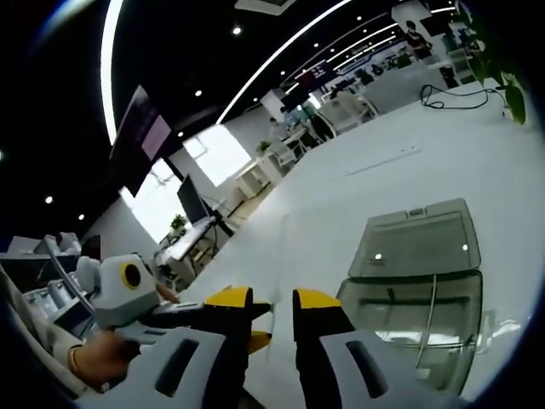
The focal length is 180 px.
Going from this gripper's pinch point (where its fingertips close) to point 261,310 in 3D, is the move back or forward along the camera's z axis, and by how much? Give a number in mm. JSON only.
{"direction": "forward", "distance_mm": 23}

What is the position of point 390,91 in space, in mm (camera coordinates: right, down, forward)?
(671, -668, 703)

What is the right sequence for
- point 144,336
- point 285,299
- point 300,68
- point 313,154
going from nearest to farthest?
point 144,336, point 285,299, point 313,154, point 300,68

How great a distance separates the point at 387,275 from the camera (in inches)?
6.39

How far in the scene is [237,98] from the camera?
14.711 ft

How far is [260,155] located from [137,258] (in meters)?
4.395

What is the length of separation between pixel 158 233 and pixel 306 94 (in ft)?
15.325

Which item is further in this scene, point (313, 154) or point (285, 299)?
point (313, 154)

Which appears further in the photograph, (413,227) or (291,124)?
(291,124)

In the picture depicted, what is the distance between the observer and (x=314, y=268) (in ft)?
0.984

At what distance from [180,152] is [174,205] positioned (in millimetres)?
1649

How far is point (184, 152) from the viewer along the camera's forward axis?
4.663 meters

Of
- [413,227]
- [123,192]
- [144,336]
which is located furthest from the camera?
[123,192]

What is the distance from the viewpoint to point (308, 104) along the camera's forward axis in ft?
10.557

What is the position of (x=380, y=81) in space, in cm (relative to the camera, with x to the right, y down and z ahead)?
(62.3, -73.8, 71.1)

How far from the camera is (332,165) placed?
25.89 inches

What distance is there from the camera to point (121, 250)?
328.9 cm

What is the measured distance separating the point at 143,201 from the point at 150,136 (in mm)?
4213

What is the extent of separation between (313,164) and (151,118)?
0.815 meters

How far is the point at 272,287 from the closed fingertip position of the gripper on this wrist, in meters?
0.225

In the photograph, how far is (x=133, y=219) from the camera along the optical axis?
361.5 cm

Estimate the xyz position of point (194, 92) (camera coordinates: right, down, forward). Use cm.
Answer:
(-180.0, -266.2, 322.7)

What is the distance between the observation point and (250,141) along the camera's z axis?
547.6 cm

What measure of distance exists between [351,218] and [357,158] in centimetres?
31.1

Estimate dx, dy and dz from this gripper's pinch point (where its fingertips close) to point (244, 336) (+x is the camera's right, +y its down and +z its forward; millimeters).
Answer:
(-15, -13, -69)

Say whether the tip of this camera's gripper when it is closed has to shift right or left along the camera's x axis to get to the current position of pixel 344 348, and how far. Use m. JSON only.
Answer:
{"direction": "right", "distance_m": 0.023}

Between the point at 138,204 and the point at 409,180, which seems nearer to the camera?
the point at 409,180
